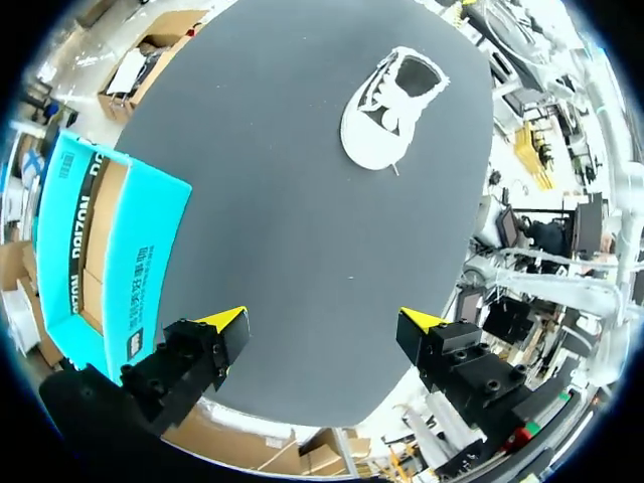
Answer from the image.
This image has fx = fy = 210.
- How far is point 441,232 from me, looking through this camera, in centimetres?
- 33.6cm.
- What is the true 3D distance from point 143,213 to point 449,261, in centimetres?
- 46.2cm.
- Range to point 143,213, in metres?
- 0.159m.
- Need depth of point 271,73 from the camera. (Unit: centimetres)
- 26.0cm.
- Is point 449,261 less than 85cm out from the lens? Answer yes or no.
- Yes.
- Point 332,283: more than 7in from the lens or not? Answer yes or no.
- Yes.
